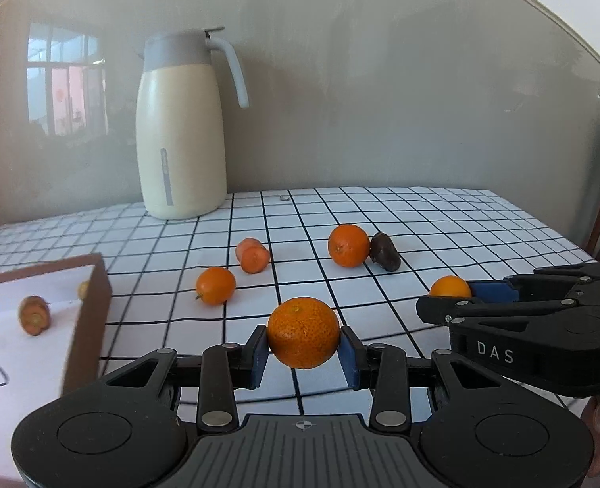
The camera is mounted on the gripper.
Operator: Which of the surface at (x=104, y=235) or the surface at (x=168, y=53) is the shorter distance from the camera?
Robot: It's the surface at (x=168, y=53).
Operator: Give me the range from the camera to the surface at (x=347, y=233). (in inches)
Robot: 11.5 inches or so.
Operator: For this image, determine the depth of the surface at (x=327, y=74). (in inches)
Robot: Around 18.2 inches.
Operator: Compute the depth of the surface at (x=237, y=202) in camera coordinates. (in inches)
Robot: Approximately 18.5 inches.
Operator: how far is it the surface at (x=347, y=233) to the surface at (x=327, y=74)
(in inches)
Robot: My estimate is 13.2 inches.
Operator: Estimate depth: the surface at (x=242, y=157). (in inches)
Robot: 19.9 inches from the camera.
